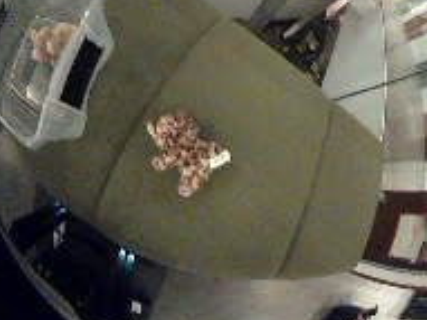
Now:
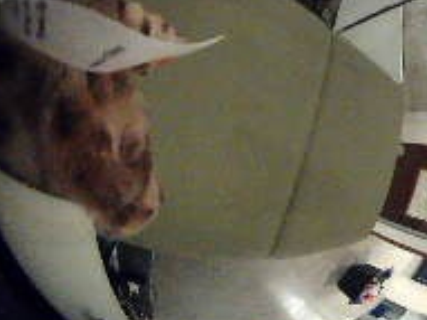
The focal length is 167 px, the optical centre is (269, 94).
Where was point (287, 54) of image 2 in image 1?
[299, 119]
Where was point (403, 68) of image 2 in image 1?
[385, 122]
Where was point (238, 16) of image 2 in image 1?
[268, 89]
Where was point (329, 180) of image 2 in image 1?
[324, 215]
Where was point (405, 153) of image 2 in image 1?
[386, 200]
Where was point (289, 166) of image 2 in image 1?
[296, 202]
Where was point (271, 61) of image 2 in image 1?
[289, 124]
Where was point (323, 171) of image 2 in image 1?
[320, 207]
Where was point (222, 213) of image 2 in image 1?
[246, 238]
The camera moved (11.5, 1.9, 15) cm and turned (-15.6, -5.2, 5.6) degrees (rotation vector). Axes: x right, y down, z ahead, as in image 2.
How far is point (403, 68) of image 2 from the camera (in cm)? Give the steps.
In image 1: (385, 122)
Lens distortion: too large to triangulate
Depth ≈ 168.7 cm
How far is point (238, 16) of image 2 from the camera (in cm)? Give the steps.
In image 1: (268, 89)
Lens distortion: too large to triangulate
Depth ≈ 37.8 cm
